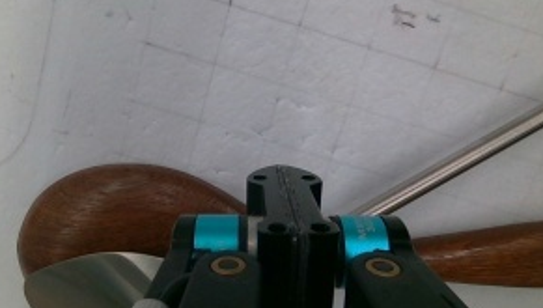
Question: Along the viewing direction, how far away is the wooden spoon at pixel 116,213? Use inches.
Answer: 5.2

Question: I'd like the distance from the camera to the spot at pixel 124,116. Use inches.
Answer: 5.4

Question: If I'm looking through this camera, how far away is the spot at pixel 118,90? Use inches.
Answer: 5.4

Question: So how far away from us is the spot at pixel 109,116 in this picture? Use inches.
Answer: 5.4

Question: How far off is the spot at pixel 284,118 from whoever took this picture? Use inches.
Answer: 5.5

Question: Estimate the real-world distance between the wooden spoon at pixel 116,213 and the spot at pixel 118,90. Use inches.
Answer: 1.6

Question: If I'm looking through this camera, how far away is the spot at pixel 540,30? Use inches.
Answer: 5.5

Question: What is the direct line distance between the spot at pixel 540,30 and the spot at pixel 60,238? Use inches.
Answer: 6.8

